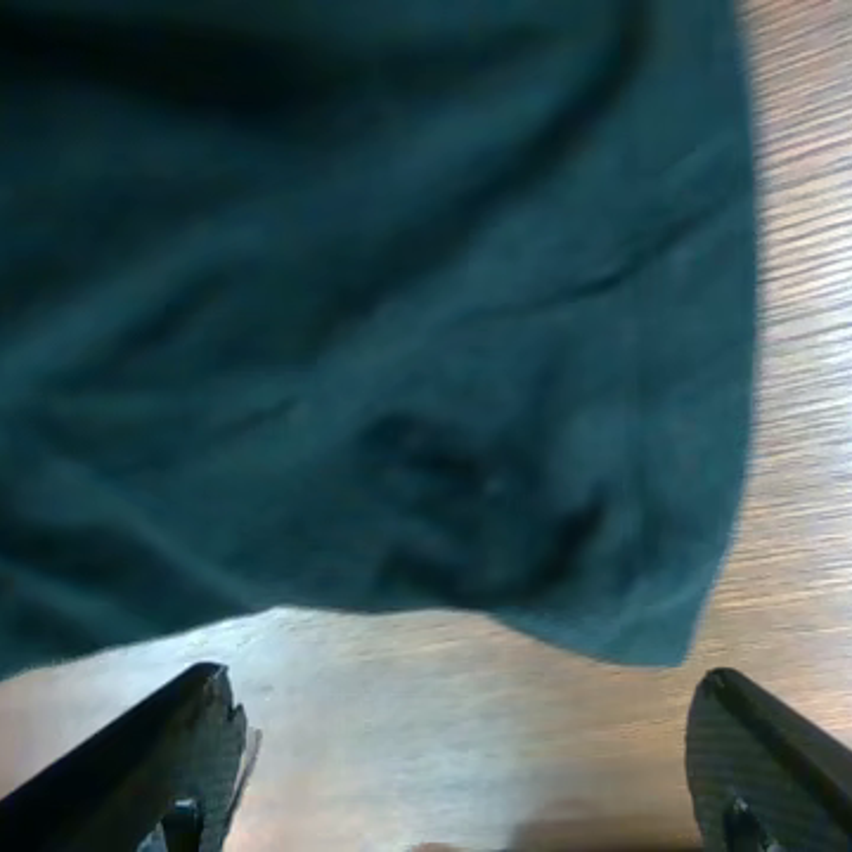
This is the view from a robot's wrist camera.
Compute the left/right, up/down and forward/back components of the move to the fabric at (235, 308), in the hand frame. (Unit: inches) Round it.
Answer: 2 left, 1 up, 4 forward
